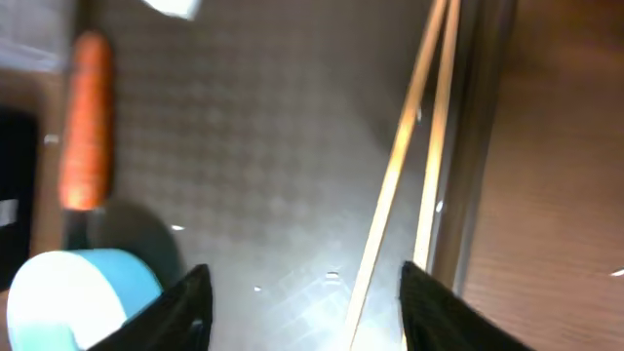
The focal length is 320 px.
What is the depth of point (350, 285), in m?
0.194
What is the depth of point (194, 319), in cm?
7.9
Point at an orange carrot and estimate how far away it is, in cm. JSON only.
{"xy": [85, 164], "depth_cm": 23.3}
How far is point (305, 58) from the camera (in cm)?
19.5
